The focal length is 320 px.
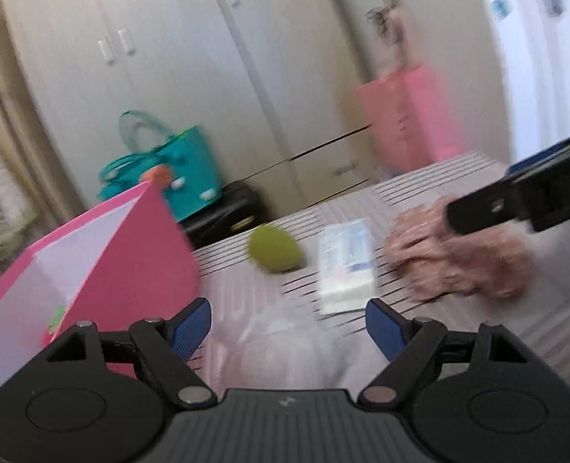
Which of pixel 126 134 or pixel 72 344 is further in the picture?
pixel 126 134

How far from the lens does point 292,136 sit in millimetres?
1010

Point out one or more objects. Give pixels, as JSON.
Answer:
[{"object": "white mesh puff", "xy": [298, 349]}]

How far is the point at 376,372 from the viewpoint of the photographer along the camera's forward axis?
163mm

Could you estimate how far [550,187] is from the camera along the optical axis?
0.09 metres

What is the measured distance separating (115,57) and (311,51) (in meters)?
0.63

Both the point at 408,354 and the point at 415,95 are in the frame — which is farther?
the point at 415,95

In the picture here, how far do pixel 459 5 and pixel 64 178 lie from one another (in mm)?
1310

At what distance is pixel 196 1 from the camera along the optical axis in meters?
0.75

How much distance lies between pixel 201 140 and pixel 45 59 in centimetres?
64.9

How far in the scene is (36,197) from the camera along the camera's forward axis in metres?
0.96

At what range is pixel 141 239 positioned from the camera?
21.9cm

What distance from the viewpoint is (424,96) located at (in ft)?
1.88

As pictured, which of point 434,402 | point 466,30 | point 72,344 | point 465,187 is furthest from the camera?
point 466,30

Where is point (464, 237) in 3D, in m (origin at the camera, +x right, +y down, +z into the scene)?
(0.121, 0.004, 0.188)

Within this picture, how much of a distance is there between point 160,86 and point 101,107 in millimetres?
209

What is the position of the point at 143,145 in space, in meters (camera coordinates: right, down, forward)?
(-0.451, -0.275, 0.909)

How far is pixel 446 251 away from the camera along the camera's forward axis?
0.19 metres
